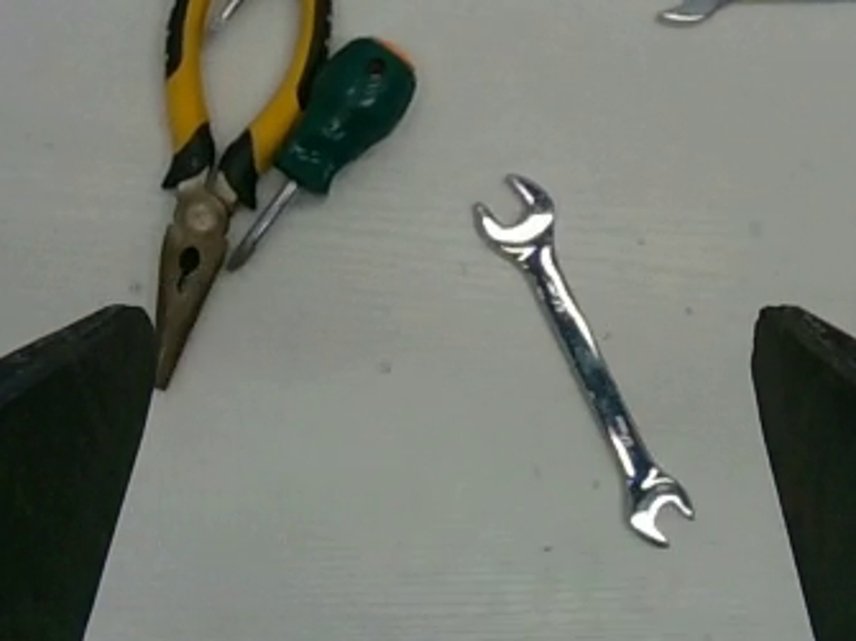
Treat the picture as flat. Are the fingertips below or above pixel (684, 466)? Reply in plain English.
The fingertips appear above pixel (684, 466) in the picture.
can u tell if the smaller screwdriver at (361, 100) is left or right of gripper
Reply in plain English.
To center on the smaller screwdriver at (361, 100), the arm must translate left.
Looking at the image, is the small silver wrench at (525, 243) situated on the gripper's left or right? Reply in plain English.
The small silver wrench at (525, 243) lies to the gripper's right.
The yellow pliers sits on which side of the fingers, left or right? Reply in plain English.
For alignment with the yellow pliers, the direction of travel is left.
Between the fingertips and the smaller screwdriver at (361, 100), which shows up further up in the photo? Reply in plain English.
In the photo, the smaller screwdriver at (361, 100) appears further up.
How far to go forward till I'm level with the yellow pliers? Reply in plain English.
Depth-wise, along the approach, the yellow pliers lies in front of the fingers by 14.7 cm.
